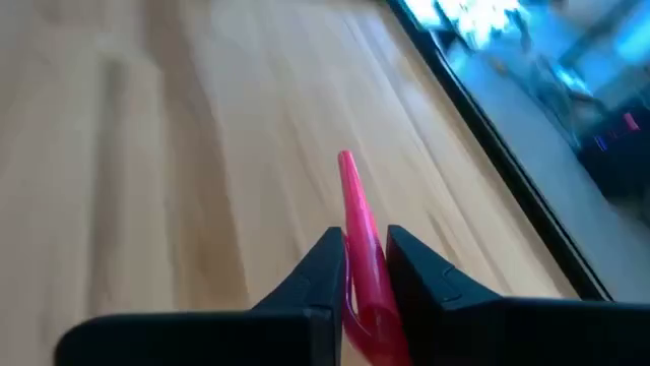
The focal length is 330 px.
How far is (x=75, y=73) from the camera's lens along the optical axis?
26.0 cm

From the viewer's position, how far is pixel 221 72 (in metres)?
0.324

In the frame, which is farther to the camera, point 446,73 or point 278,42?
point 446,73

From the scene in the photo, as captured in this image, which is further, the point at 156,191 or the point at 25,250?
the point at 156,191

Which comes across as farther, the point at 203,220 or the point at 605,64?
the point at 605,64

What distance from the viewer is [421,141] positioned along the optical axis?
0.377 meters

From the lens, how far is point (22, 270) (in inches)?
7.01

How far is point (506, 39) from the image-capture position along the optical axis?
10.681 ft

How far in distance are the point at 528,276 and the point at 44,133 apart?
417 mm

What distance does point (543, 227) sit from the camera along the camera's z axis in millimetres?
355

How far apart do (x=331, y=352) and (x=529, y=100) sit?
3.087m

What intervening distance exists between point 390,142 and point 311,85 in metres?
0.107

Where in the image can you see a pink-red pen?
(353, 219)

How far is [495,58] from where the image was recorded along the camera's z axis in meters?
2.867

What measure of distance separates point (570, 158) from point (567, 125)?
1.553 ft

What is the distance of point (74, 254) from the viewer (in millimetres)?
191

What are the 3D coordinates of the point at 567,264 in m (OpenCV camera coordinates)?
(0.241, 0.081, 0.336)

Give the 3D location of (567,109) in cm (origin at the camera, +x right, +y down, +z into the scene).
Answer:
(191.0, -61.7, 265.6)
